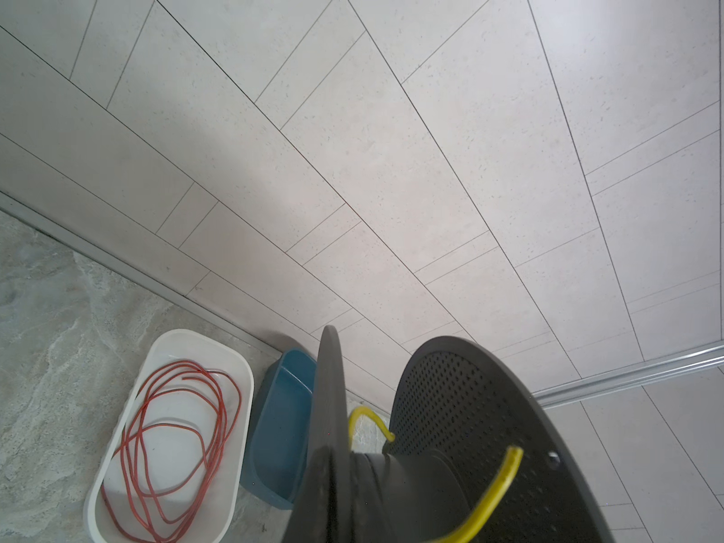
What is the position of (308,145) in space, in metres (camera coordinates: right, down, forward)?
(-0.069, -0.145, 0.377)

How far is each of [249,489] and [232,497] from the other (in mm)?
70

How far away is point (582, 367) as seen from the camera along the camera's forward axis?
0.753 metres

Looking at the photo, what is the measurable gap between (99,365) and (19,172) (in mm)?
263

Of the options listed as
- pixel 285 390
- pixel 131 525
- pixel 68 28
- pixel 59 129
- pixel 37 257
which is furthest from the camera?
pixel 285 390

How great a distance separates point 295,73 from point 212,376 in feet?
1.396

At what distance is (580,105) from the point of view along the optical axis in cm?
37.0

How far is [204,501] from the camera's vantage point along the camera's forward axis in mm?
376

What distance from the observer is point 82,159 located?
361mm

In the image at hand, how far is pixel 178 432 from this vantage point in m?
0.397

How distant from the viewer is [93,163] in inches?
14.39

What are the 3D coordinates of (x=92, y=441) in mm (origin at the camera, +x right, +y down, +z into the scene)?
(-323, 190, 320)

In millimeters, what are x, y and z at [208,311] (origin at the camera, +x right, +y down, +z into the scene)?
(-300, 72, 555)

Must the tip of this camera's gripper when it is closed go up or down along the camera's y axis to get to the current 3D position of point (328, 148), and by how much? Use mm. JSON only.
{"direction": "up", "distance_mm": 198}

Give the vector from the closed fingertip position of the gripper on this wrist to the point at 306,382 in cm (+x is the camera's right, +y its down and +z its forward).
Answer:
(-11.2, 16.9, 54.1)

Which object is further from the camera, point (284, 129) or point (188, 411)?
point (188, 411)

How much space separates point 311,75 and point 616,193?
420 mm

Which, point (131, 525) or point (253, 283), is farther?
point (253, 283)

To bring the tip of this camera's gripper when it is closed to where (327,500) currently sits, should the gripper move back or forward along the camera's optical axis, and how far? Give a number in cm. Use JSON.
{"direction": "back", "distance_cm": 2.3}

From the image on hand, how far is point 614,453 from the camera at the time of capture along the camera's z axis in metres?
0.704

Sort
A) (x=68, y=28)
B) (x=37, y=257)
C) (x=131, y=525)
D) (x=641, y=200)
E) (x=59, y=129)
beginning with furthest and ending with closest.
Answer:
(x=641, y=200), (x=37, y=257), (x=59, y=129), (x=131, y=525), (x=68, y=28)

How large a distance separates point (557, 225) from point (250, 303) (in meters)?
0.518

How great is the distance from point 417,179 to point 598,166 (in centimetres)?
22.2

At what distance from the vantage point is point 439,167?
16.06 inches

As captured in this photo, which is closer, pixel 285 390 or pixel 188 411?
pixel 188 411

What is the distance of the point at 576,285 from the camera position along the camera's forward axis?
567mm

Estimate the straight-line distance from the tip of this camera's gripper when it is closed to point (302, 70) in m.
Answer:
0.351
